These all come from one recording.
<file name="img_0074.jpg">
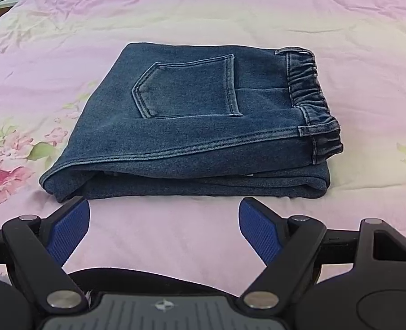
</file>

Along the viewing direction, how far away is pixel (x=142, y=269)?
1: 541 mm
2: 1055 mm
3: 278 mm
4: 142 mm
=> 3
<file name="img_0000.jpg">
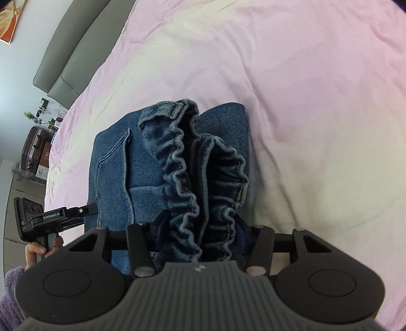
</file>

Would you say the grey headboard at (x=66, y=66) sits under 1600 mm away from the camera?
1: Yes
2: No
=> 1
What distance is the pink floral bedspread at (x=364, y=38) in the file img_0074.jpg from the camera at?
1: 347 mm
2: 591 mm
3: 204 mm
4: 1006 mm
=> 2
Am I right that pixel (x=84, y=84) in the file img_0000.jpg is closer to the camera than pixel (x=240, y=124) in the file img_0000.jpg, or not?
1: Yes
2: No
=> 2
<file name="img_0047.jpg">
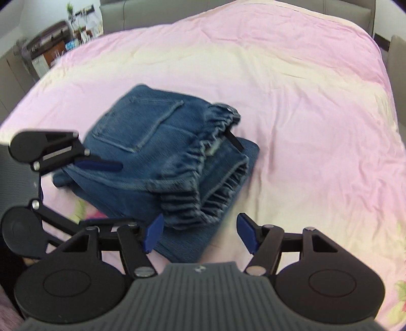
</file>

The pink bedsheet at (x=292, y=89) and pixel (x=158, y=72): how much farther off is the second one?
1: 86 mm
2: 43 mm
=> 1
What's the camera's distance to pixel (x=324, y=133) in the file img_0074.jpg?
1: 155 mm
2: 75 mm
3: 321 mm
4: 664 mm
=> 3
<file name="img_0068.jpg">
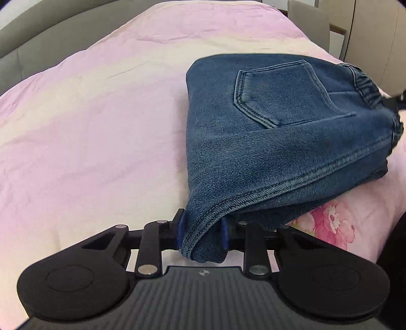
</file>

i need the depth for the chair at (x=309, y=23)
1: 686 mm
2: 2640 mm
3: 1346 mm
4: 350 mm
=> 1
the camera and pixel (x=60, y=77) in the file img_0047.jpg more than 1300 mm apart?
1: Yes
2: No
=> 2
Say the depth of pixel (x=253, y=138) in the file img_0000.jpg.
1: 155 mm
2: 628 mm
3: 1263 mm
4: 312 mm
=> 1
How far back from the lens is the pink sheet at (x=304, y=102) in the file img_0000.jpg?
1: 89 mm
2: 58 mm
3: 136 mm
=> 3
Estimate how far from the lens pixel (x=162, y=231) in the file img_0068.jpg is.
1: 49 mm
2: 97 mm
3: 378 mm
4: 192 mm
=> 2
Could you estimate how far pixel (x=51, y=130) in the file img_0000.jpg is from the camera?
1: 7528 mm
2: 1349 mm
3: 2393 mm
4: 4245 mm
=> 2
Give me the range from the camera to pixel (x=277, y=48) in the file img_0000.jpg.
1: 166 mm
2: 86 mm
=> 1
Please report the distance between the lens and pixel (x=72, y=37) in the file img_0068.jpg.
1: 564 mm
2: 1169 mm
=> 1
